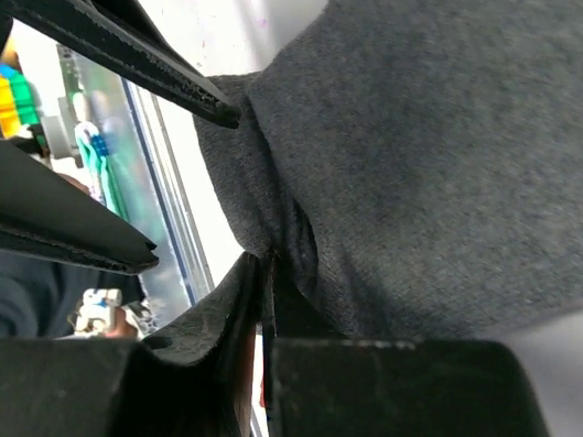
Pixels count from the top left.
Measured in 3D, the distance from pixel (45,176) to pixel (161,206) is 26.5 centimetres.
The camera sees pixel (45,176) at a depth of 12.4 centimetres.
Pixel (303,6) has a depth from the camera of 12.6 centimetres.
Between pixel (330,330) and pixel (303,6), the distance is 9.4 centimetres.
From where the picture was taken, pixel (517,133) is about 7.9 centimetres away.
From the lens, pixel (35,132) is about 110.8 centimetres away.
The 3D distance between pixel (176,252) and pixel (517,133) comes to 34.4 centimetres.
